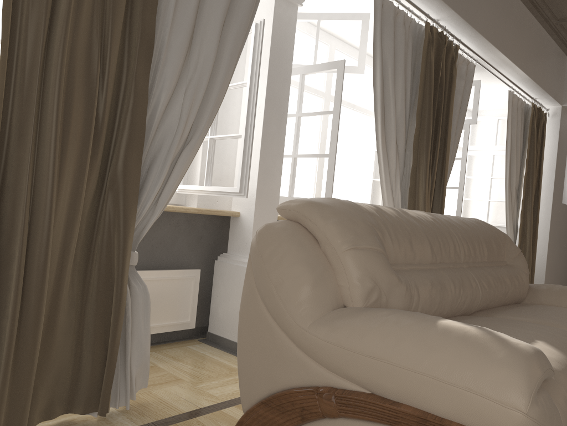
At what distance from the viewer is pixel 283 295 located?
1.62 meters

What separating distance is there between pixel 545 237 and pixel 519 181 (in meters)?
0.88

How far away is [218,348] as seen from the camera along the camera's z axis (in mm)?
2848

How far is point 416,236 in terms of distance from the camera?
2002 mm

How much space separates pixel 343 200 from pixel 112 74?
37.6 inches

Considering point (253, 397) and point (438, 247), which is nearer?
point (253, 397)

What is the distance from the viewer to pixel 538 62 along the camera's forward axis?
4.76m

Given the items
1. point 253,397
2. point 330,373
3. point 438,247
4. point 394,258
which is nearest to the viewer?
point 330,373

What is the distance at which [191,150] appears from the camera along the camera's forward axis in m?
2.04

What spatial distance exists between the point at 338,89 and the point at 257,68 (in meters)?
0.71

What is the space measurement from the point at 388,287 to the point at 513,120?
393 cm

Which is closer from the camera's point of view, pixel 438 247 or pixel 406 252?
pixel 406 252

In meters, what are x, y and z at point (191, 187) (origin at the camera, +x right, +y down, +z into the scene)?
(-0.53, -0.14, 2.82)

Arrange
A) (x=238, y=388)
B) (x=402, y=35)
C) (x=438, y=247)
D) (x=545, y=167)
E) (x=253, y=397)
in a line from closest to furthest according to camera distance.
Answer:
1. (x=253, y=397)
2. (x=438, y=247)
3. (x=238, y=388)
4. (x=402, y=35)
5. (x=545, y=167)

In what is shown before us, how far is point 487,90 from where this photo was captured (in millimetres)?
5142

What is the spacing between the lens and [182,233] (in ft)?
9.60

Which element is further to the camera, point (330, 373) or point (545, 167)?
point (545, 167)

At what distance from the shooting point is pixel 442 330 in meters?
1.31

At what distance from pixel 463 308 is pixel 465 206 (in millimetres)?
4326

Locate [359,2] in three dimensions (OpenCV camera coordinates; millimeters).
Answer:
(521, -1438, 3359)

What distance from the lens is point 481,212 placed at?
6.00 metres

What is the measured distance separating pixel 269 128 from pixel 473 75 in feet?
6.92

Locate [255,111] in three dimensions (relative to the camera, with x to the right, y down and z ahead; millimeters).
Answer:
(-142, -514, 2499)
